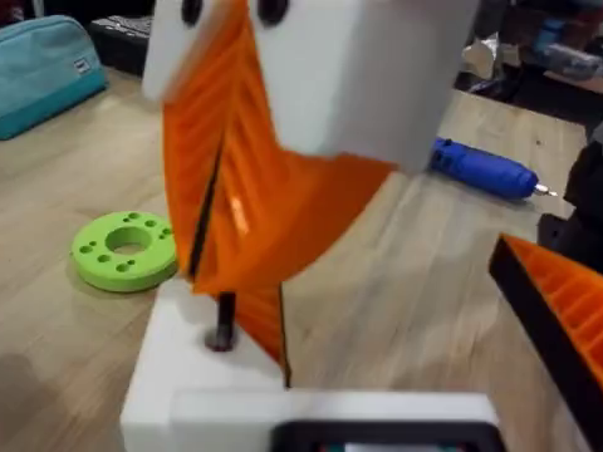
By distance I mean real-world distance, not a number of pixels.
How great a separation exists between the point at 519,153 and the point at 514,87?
1.065 meters

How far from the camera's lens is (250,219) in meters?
0.120

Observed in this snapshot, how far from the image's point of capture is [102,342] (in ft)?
1.064

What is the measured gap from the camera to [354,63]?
0.295 ft

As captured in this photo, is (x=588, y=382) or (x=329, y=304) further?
(x=329, y=304)

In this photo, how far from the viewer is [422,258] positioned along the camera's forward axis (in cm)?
46.8

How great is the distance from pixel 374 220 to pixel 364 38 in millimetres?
425

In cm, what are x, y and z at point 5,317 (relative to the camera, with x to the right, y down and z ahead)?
(-21.8, 6.7, 32.7)

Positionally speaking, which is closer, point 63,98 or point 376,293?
point 376,293

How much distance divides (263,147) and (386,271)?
0.343 m

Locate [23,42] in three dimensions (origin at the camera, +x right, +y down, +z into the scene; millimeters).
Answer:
(-331, -219, 532)

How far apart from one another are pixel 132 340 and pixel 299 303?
13.7cm

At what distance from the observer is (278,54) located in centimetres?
10.1

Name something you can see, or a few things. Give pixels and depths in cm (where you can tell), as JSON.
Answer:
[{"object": "screw", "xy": [220, 315]}, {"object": "orange wedge", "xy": [581, 319], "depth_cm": 11.1}, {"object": "white holder", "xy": [186, 382], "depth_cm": 11.2}, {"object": "teal pouch", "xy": [15, 75], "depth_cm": 52.0}]

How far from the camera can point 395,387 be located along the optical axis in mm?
338

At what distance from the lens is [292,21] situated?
3.87 inches

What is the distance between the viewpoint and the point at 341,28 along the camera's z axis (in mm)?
88

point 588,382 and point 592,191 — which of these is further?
point 592,191
